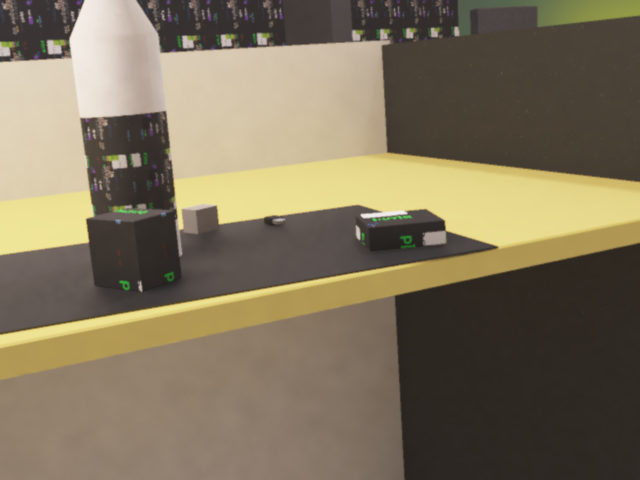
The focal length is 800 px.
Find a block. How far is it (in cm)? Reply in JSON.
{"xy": [200, 218], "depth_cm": 97.8}
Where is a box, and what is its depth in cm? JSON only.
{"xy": [134, 248], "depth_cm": 71.8}
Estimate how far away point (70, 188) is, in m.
1.459
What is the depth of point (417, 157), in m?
1.621
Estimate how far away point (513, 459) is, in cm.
150.4
